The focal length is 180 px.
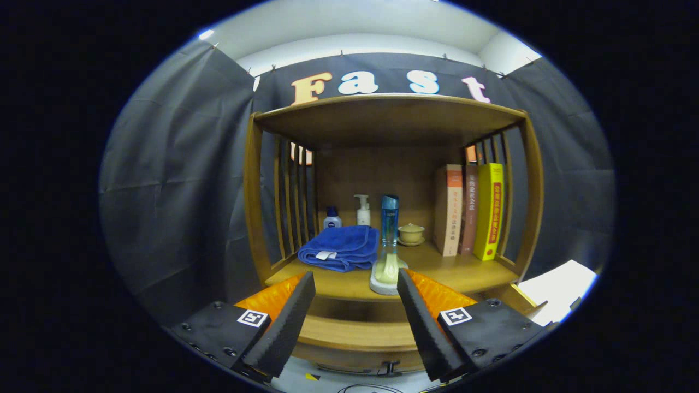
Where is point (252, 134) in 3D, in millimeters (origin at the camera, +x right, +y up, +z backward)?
(-210, 164, -301)

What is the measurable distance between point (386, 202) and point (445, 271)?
0.970 ft

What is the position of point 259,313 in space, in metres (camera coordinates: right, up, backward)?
(-0.049, -0.066, -0.066)

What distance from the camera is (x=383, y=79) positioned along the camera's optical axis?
88.3cm

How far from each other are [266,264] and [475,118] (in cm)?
59.2

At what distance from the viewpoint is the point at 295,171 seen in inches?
19.22

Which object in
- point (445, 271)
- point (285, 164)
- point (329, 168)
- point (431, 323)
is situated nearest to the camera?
point (431, 323)

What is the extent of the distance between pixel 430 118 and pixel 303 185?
41.9 centimetres

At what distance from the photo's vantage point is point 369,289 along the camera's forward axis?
1.013 ft

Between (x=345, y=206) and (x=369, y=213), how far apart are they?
0.315 feet

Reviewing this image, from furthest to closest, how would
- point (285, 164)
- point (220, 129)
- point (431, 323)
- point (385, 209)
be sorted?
1. point (220, 129)
2. point (385, 209)
3. point (285, 164)
4. point (431, 323)

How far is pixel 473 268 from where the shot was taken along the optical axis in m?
0.329

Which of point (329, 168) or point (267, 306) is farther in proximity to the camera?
point (329, 168)

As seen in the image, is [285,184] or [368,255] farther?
[285,184]

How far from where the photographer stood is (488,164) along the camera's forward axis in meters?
0.338

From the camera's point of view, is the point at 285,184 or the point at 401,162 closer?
the point at 285,184

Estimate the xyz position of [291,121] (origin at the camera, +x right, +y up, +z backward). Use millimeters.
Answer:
(-142, 212, -347)

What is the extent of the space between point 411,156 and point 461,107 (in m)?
0.338

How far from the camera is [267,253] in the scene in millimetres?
343

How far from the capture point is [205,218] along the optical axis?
2.218 feet

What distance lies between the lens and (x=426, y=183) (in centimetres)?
59.1

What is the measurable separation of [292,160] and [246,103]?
3.605 feet

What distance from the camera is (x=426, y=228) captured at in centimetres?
60.0
